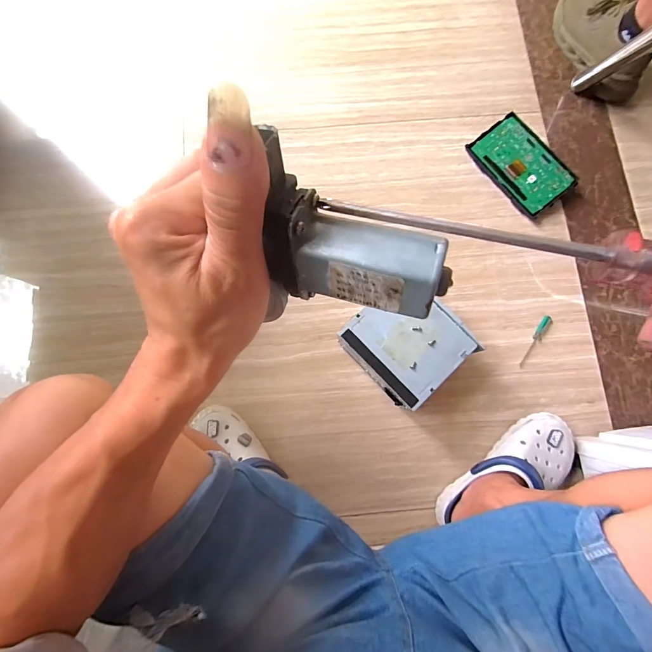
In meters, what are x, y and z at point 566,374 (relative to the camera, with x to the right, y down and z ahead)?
(0.452, 0.091, 0.668)

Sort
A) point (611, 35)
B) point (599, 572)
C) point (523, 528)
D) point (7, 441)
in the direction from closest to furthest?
point (7, 441)
point (599, 572)
point (523, 528)
point (611, 35)

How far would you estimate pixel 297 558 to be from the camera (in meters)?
0.359

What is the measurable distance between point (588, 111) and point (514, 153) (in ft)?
0.629

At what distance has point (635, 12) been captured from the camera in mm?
629

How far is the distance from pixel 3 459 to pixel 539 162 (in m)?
0.876

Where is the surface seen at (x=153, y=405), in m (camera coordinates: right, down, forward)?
(-0.090, 0.041, 0.184)

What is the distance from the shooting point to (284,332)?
26.87 inches

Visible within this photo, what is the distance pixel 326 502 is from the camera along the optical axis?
643 mm

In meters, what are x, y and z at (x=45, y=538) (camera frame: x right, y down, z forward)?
(-0.151, 0.114, 0.192)

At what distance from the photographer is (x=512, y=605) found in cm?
35.6

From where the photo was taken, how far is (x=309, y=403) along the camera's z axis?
66.7 cm

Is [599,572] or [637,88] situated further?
[637,88]

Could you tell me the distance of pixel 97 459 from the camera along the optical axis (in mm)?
188

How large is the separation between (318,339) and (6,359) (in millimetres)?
909

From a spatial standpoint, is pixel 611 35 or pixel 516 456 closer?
pixel 516 456

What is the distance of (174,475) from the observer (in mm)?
306

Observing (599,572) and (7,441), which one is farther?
(599,572)

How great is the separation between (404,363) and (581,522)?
28.9 cm

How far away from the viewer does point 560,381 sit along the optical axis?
666mm

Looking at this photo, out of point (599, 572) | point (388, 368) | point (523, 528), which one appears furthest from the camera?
point (388, 368)

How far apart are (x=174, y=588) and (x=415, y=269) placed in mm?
318

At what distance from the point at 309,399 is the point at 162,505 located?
0.394 meters
